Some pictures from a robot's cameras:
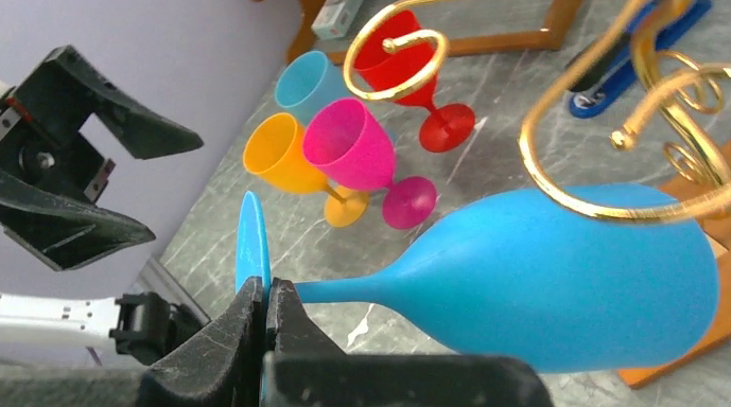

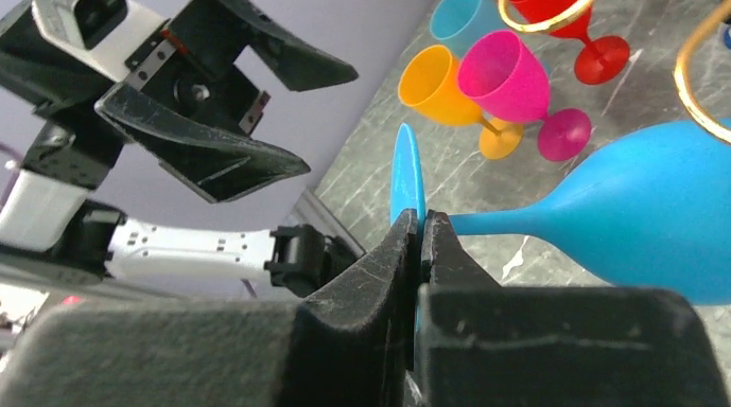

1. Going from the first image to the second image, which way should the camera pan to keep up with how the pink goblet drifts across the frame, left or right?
right
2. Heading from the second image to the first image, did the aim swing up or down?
up
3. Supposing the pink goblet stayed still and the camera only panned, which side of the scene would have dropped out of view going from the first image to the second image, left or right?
right
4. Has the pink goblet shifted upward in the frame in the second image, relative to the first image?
yes
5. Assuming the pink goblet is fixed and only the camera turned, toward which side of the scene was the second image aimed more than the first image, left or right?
left
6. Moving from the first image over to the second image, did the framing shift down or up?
down
